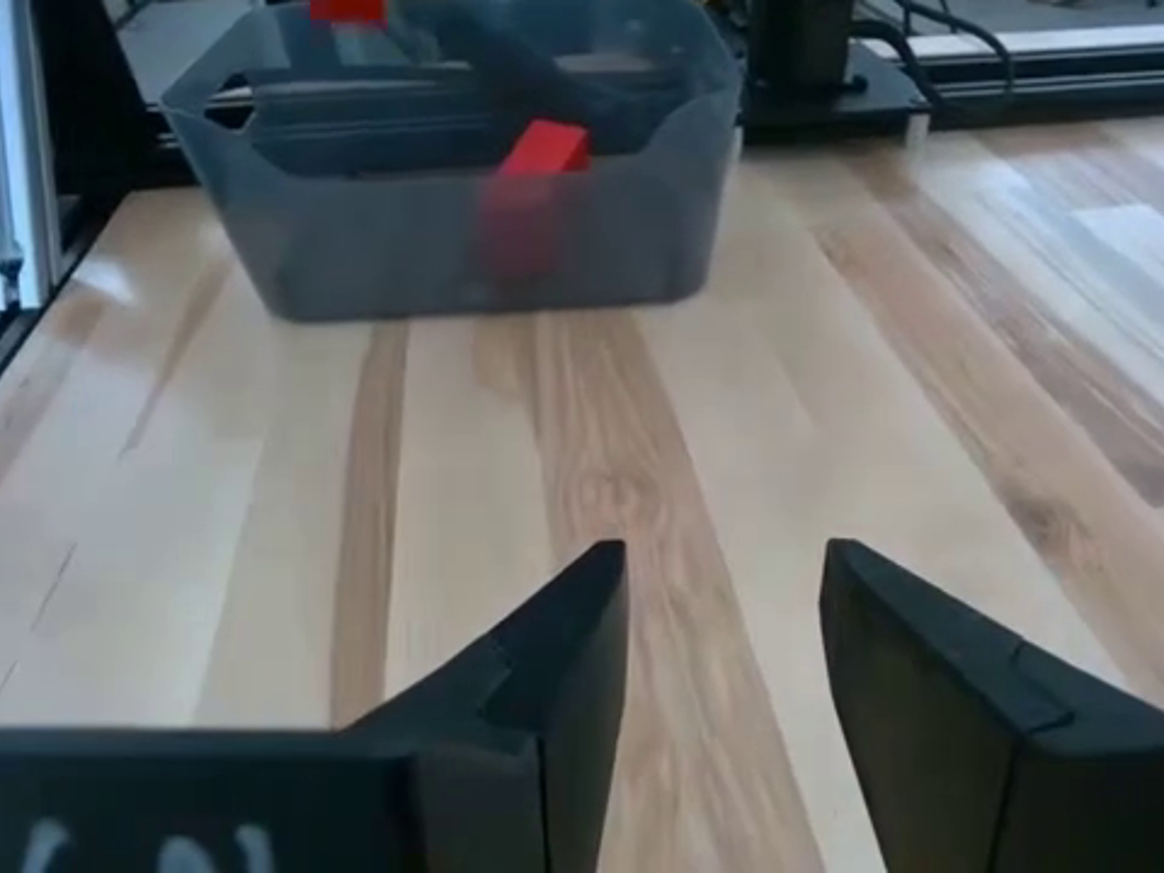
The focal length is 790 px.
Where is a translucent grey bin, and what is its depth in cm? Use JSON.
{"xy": [389, 146], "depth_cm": 39.3}
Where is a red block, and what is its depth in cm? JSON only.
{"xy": [520, 207], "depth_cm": 27.7}
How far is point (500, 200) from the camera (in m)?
0.275
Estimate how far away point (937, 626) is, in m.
0.078
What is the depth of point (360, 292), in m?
0.295
